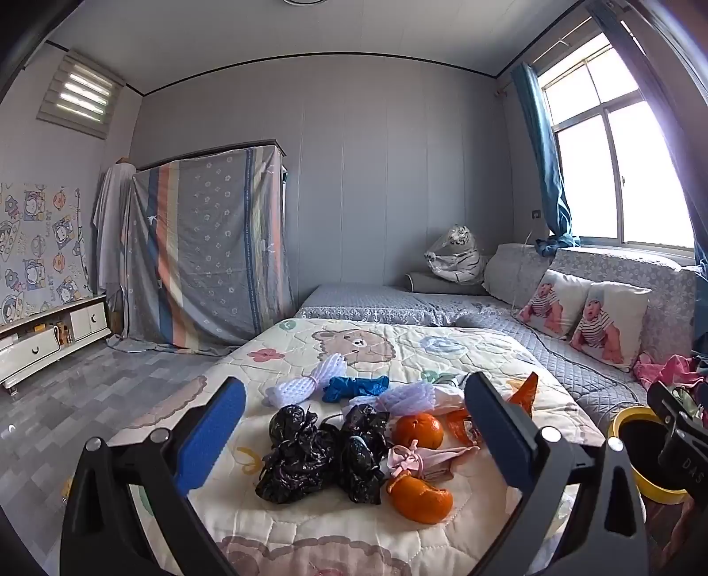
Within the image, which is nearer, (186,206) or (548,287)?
(548,287)

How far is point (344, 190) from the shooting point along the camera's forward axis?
236.5cm

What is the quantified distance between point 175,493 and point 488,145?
10.356 feet

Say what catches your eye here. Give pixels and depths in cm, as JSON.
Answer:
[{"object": "cartoon-printed quilt", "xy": [443, 350], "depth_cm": 62.5}]

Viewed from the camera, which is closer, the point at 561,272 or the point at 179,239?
the point at 561,272

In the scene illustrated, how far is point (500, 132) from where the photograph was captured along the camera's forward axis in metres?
2.238

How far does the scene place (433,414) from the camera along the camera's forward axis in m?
0.358

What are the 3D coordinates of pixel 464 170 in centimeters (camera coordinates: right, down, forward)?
(109.8, -130.8, 233.5)

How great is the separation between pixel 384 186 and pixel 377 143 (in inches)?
17.67

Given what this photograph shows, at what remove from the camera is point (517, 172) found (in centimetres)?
222.3

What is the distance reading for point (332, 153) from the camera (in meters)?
2.290

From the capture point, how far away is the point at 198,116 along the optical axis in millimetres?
2111

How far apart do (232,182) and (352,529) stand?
2.201 meters

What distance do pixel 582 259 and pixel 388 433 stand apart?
1.652m

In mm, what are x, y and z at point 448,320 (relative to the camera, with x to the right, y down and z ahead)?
(559, 113, 1559)

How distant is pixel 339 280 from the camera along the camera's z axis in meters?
2.524

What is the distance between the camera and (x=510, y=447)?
0.225 ft

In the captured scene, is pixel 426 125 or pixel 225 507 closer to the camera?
pixel 225 507
